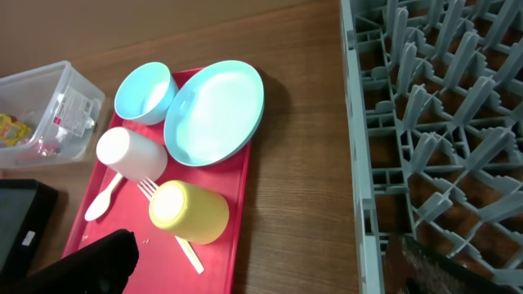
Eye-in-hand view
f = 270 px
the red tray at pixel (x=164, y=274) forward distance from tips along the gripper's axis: 7 inches
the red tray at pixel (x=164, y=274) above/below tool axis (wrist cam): 9 inches down
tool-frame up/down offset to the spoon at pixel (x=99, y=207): 8 inches down
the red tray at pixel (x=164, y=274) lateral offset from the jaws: 5 inches to the left
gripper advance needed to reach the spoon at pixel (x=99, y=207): 11 inches
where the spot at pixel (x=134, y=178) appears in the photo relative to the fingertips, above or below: above
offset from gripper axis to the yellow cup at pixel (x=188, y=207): 3 inches to the left and 4 inches down
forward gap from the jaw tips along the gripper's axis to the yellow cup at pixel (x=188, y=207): 6 inches
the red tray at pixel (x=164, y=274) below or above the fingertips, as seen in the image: below
